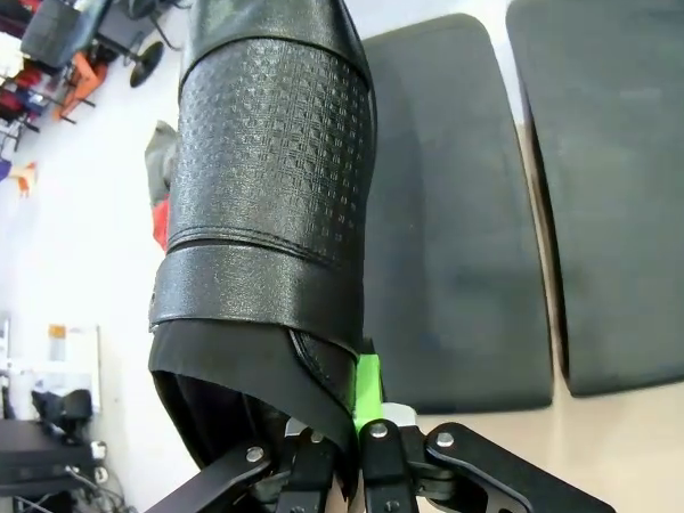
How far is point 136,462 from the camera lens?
5.791 feet

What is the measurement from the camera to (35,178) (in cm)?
306.4

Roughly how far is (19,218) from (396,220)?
4247 mm

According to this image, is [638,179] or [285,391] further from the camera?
[638,179]

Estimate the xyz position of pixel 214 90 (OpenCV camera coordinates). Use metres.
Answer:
(-0.039, -0.051, 0.117)

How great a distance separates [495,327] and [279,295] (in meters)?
0.17

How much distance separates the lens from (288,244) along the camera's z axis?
11.0 centimetres

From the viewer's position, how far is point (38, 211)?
9.431 feet

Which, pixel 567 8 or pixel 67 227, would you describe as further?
pixel 67 227

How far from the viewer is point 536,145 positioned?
225mm

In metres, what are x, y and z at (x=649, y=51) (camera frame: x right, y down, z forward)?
(0.185, -0.126, 0.179)

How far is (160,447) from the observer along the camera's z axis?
1.70 metres

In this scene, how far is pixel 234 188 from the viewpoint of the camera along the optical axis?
0.362 feet

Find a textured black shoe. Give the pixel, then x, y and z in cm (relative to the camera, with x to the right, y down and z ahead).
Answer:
(268, 192), at (-2.0, -1.8, 11.1)

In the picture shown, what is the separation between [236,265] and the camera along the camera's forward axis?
10.5 cm

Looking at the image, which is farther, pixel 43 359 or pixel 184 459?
pixel 43 359

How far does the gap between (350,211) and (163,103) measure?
2.46 metres
